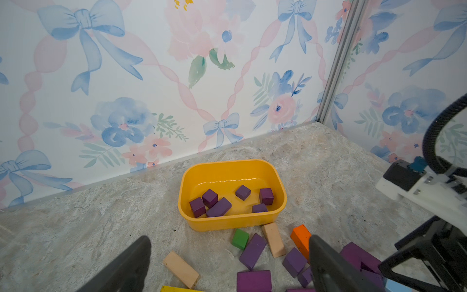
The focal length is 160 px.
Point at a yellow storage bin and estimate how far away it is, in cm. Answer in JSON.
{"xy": [227, 222], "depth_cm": 34.3}
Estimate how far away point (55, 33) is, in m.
0.329
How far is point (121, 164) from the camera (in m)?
0.519
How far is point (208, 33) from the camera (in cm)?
44.1
